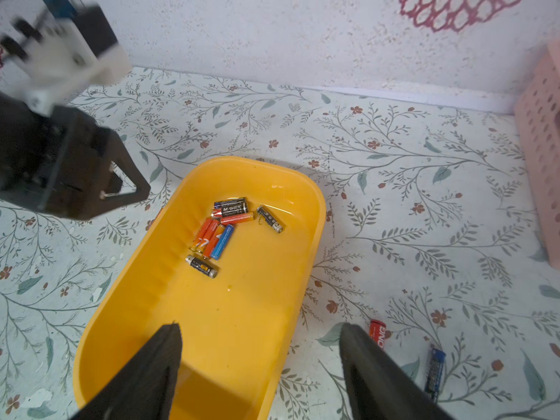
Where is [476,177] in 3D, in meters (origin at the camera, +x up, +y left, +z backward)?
(0.037, -0.242, -0.314)

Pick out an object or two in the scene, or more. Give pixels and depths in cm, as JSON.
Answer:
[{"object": "yellow storage box", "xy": [317, 218], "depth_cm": 24.0}, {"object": "blue battery", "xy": [435, 368], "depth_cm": 21.3}, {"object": "red battery", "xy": [377, 329], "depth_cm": 22.6}]

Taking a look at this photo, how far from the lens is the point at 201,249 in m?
0.28

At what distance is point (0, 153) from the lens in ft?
0.38

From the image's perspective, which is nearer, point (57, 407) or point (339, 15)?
point (57, 407)

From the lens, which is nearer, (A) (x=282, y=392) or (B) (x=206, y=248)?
(A) (x=282, y=392)

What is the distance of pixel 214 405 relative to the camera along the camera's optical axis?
8.35 inches

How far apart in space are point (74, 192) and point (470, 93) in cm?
52.2

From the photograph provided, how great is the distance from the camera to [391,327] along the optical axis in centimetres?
23.8

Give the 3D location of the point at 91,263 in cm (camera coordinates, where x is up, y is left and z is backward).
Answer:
(-6.7, 25.3, -29.3)

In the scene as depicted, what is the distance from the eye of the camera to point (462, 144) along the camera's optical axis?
34.2 cm

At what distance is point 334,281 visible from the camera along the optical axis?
0.26 m

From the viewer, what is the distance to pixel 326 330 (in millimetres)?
239

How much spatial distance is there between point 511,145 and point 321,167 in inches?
9.60

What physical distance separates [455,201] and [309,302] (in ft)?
0.69

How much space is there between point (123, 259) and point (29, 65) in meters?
0.22

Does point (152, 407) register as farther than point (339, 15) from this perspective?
No

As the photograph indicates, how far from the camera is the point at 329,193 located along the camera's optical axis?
1.051ft
